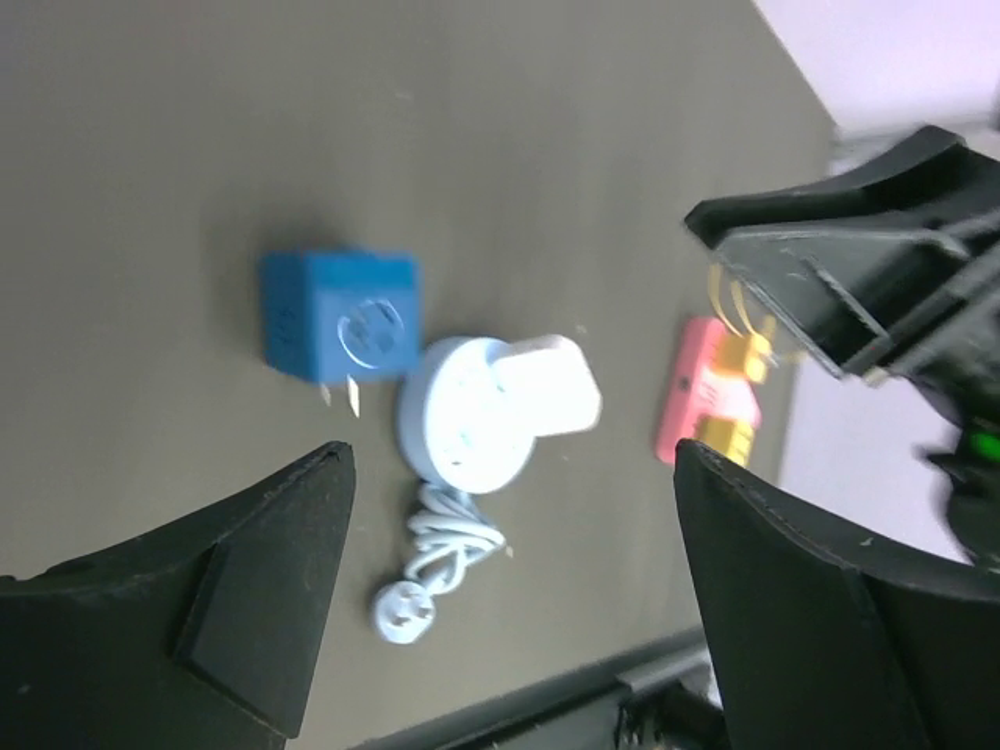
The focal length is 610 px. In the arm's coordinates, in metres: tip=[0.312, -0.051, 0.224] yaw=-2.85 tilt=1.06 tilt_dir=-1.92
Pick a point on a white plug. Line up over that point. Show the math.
White plug: pixel (403, 610)
Spot straight below the gripper: (205, 388)
Error right in the picture ≈ 0.103 m
Error up in the picture ≈ -0.146 m
Picture right, in the arm's axes = (cos(yaw), sin(yaw)) = (cos(-2.85), sin(-2.85)) = (-0.958, -0.287)
Picture up, in the arm's axes = (-sin(yaw), cos(yaw)) = (0.287, -0.958)
Move = error right * picture right + error up * picture up = 0.103 * (-0.958, -0.287) + (-0.146) * (0.287, -0.958) = (-0.141, 0.110) m
Target = tip + move = (0.312, -0.051) + (-0.141, 0.110) = (0.171, 0.059) m
Distance to move = sqrt((-0.141)^2 + 0.110^2) = 0.179 m
Lined up already (within 0.02 m)? 0.179 >= 0.02, so no
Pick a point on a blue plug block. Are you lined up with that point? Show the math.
Blue plug block: pixel (341, 311)
Spot straight below the gripper: (205, 388)
Error right in the picture ≈ 0.040 m
Error up in the picture ≈ 0.036 m
Picture right, in the arm's axes = (cos(yaw), sin(yaw)) = (cos(-2.85), sin(-2.85)) = (-0.958, -0.287)
Picture up, in the arm's axes = (-sin(yaw), cos(yaw)) = (0.287, -0.958)
Move = error right * picture right + error up * picture up = 0.040 * (-0.958, -0.287) + 0.036 * (0.287, -0.958) = (-0.028, -0.046) m
Target = tip + move = (0.312, -0.051) + (-0.028, -0.046) = (0.284, -0.097) m
Distance to move = sqrt((-0.028)^2 + (-0.046)^2) = 0.054 m
Lined up (within 0.02 m)? 0.054 >= 0.02, so no
